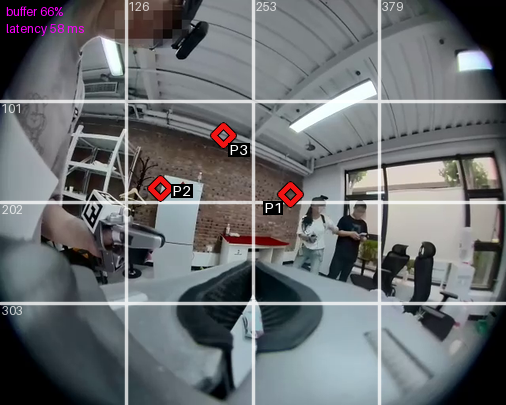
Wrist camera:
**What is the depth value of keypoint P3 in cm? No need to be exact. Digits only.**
202

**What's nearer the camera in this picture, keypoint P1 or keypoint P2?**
keypoint P2

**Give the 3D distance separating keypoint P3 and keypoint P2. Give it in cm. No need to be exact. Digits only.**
148

